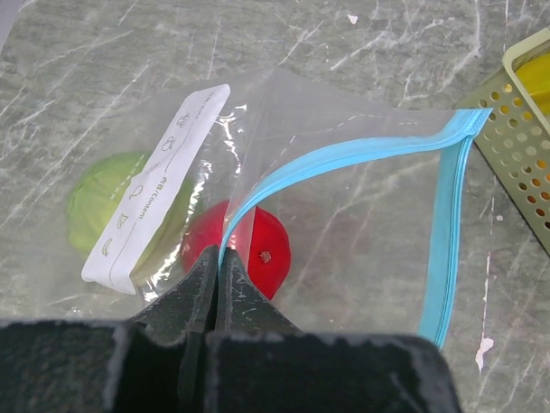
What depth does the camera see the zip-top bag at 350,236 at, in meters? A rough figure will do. 0.38 m
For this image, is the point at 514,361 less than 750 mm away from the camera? yep
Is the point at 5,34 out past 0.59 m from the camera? nope
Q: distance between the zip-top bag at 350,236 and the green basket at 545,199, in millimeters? 184 mm
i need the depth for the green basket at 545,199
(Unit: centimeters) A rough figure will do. 38 cm
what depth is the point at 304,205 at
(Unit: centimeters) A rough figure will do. 37 cm
